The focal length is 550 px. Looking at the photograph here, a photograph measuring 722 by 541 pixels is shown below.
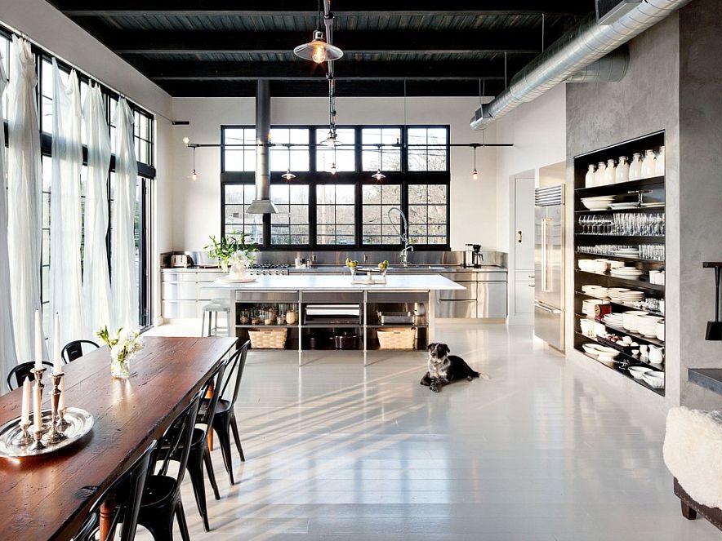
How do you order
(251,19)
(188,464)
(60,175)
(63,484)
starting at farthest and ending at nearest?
(251,19) → (60,175) → (188,464) → (63,484)

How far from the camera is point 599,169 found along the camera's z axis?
18.8 ft

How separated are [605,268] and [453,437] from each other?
2787 mm

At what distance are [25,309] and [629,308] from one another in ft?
18.5

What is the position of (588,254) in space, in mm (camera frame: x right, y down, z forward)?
(2549, -174, 6229)

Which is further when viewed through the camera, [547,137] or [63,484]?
[547,137]

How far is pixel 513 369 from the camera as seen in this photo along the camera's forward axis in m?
6.10

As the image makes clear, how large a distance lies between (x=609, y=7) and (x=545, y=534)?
3.26m

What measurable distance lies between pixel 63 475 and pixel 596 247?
545 cm

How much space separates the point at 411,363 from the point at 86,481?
4915mm

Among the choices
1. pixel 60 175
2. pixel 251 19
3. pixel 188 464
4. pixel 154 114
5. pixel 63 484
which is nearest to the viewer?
pixel 63 484

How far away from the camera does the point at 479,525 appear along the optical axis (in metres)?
2.80

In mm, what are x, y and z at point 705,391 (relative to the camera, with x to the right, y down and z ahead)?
(2612, 918, 4245)

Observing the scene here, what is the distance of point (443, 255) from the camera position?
9391mm

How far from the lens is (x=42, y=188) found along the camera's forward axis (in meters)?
4.93

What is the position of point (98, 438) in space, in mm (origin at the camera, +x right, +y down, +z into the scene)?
(-994, 637, 2035)

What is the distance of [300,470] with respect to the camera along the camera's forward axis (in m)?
3.41

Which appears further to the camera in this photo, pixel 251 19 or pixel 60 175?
pixel 251 19

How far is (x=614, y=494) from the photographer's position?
317 centimetres

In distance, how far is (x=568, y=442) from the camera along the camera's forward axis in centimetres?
397

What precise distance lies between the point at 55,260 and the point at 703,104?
221 inches

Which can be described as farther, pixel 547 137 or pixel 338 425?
pixel 547 137

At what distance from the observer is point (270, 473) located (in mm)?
3353
